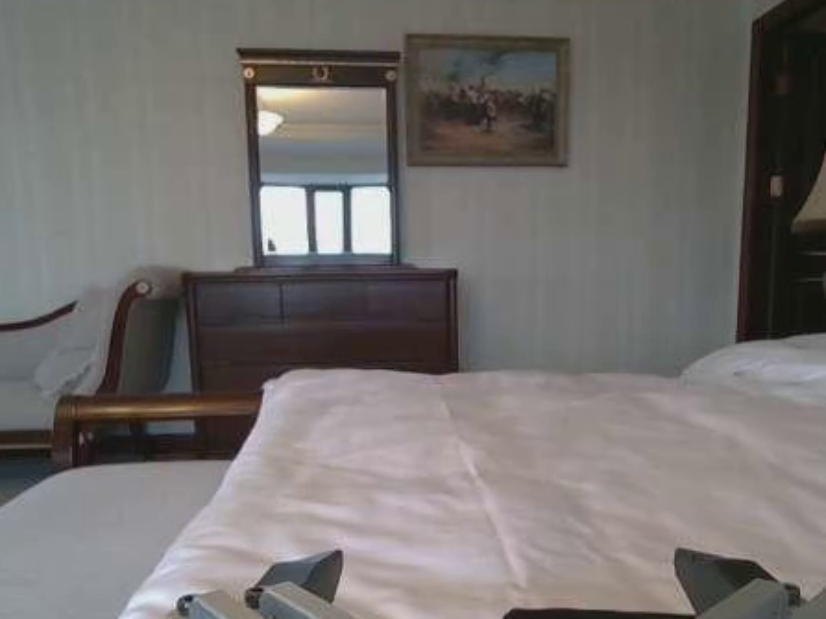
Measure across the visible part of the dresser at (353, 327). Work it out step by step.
Physical span ≈ 112.2 cm
Endpoints: (189, 332), (455, 324)
Apparent span = √((455 − 189)² + (332 − 324)²) = 266 px
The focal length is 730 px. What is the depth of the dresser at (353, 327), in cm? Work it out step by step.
Distance = focal length × physical span / apparent span = 730 × 112.2 / 266 = 307.9 cm
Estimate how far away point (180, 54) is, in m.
3.308
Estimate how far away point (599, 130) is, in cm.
364.1
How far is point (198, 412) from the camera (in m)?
1.687
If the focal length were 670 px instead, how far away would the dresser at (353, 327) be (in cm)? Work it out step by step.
Distance = focal length × physical span / apparent span = 670 × 112.2 / 266 = 282.6 cm
